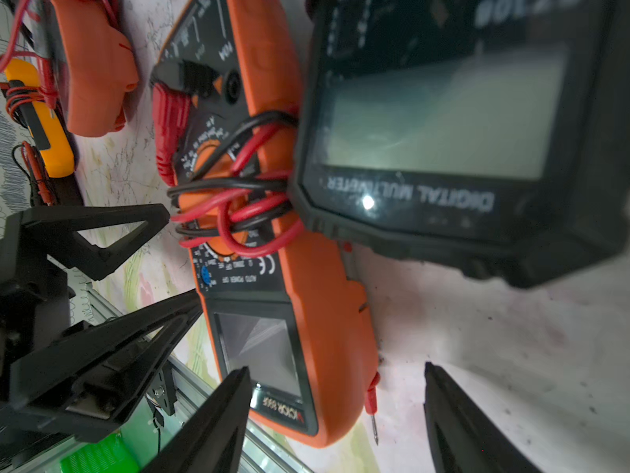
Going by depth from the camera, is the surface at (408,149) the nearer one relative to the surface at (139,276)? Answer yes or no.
Yes.
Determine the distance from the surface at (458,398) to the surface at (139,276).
377 millimeters.
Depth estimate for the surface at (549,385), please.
82 millimeters.
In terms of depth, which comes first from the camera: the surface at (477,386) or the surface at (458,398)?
The surface at (458,398).
